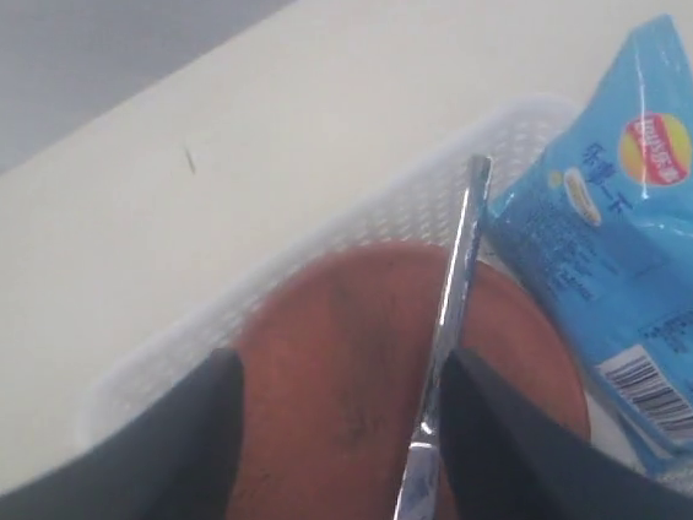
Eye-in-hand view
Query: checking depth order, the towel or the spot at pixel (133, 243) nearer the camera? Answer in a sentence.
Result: I can't tell, because I don't see any towel.
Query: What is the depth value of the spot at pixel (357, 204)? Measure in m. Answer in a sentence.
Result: Along the camera's viewing axis, the spot at pixel (357, 204) is 0.230m out.
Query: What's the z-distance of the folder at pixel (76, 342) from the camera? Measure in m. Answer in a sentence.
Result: I'd need a view that shows the folder, and this one doesn't.
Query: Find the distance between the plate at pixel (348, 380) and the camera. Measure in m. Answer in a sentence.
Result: The z-distance from the camera to the plate at pixel (348, 380) is 0.238m.
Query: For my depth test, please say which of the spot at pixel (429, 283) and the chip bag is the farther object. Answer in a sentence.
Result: Comparing the spot at pixel (429, 283) with the chip bag, the object at greater depth is the spot at pixel (429, 283).
